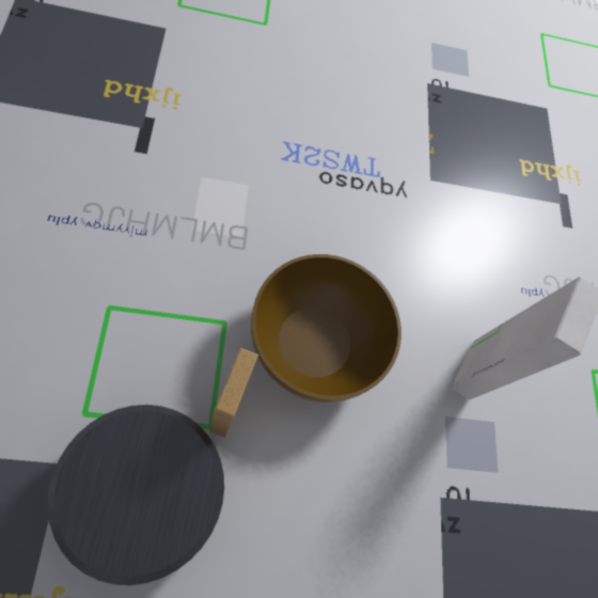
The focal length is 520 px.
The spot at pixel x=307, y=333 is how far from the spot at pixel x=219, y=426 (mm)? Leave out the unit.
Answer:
88
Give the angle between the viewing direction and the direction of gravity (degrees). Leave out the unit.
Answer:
25
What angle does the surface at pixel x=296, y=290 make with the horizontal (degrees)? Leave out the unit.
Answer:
47
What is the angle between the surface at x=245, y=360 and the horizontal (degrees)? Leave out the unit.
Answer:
0
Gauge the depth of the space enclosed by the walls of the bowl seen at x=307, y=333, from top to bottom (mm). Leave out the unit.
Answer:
36
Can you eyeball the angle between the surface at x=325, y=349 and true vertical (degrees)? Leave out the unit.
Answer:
90
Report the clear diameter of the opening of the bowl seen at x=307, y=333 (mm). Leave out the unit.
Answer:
85
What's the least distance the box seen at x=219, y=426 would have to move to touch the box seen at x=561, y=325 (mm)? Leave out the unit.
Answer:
137
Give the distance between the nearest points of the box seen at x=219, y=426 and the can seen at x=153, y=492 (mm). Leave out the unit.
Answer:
5
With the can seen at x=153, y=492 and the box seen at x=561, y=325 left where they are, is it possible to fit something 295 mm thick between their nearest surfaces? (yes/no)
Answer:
no
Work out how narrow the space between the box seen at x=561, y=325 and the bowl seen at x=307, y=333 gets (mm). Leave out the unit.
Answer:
51
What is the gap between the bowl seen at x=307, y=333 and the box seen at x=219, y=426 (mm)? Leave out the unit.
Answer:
9
